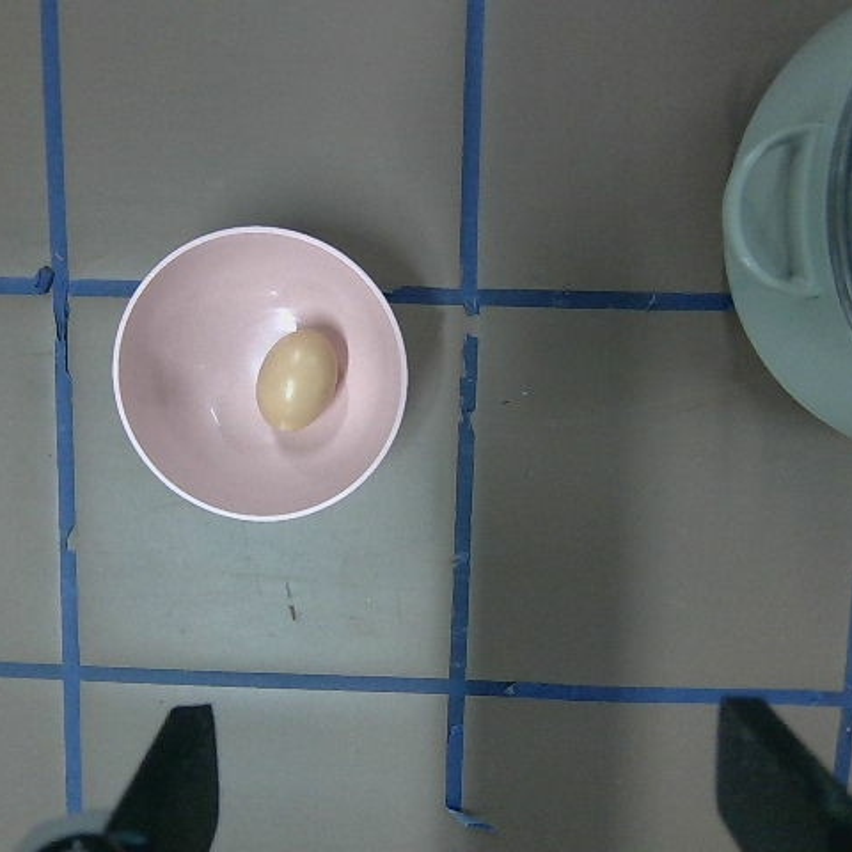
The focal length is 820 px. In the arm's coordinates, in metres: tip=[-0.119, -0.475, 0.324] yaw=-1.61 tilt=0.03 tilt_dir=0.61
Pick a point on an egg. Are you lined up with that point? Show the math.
Egg: pixel (295, 389)
Spot straight below the gripper: (432, 475)
Error right in the picture: about -0.074 m
Error up in the picture: about 0.055 m
Picture right, in the arm's axes = (cos(yaw), sin(yaw)) = (cos(-1.61), sin(-1.61)) = (-0.039, -0.999)
Picture up, in the arm's axes = (-sin(yaw), cos(yaw)) = (0.999, -0.039)
Move = error right * picture right + error up * picture up = -0.074 * (-0.039, -0.999) + 0.055 * (0.999, -0.039) = (0.058, 0.072) m
Goal = tip + move = (-0.119, -0.475) + (0.058, 0.072) = (-0.061, -0.403) m
Distance to move = sqrt(0.058^2 + 0.072^2) = 0.092 m
Lined up (within 0.02 m)? 0.092 >= 0.02, so no
